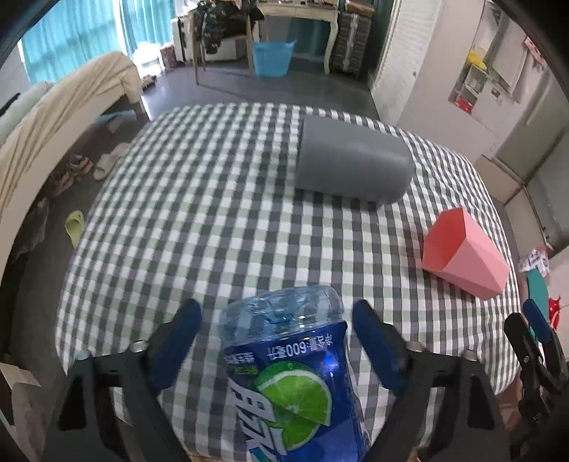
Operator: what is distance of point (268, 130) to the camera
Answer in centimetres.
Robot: 24.8 cm
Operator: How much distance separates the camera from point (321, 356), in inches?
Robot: 3.2 in
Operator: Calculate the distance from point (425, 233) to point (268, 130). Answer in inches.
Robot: 8.6 in
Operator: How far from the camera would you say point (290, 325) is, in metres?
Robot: 0.087 m
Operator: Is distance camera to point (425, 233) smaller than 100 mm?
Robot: No
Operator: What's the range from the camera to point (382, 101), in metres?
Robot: 1.153 m
